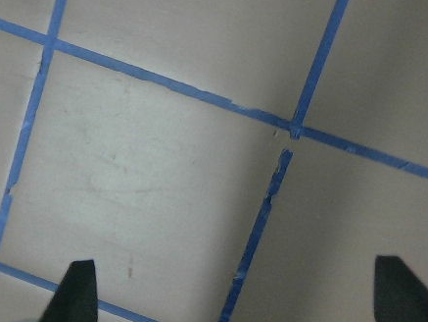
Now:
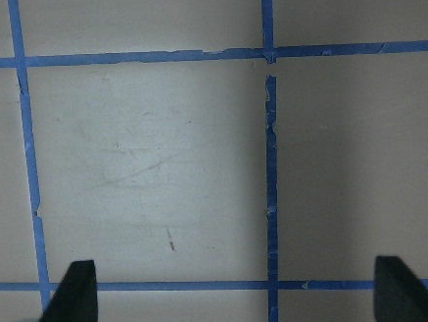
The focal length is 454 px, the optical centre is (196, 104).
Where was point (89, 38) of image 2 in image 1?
[127, 46]
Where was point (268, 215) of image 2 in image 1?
[235, 280]
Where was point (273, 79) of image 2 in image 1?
[289, 154]
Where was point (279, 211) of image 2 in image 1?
[246, 280]
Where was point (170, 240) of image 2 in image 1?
[131, 266]
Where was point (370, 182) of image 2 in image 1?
[342, 285]
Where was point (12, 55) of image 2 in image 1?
[44, 32]
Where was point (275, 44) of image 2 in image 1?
[304, 123]
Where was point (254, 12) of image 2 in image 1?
[296, 84]
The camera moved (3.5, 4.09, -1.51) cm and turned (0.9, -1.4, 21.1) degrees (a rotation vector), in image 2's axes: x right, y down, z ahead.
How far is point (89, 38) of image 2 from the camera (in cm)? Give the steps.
Match in image 1: (127, 46)
Lens distortion: small
With the camera's turn undone = (127, 46) rotated by (-0.9, 1.4, -21.1) degrees = (123, 80)
Shift in y = 80 - 38 = 42 px
Pixels from centre = 80 - 104 = -24 px
Depth = (focal length * move down - pixels from centre * move ahead) / shift = (454 * 4.09 - (-24) * (-1.51)) / 42 = (1856.86 - 36.24) / 42 = 1820.62 / 42 = 43.3 cm
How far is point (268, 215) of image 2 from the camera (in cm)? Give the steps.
Match in image 1: (235, 280)
Lens distortion: small
With the camera's turn undone = (235, 280) rotated by (-0.9, 1.4, -21.1) degrees = (309, 261)
Shift in y = 261 - 215 = 46 px
Pixels from centre = 261 - 104 = 157 px
Depth = (focal length * move down - pixels from centre * move ahead) / shift = (454 * 4.09 - 157 * (-1.51)) / 46 = (1856.86 - (-237.07)) / 46 = 2093.93 / 46 = 45.5 cm
